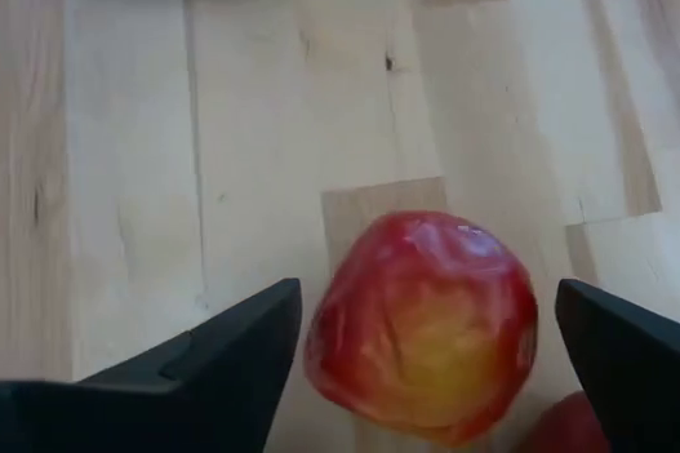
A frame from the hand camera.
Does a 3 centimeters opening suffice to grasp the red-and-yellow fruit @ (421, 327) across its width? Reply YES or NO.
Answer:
NO
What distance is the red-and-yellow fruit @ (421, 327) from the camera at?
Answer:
about 9.7 centimeters
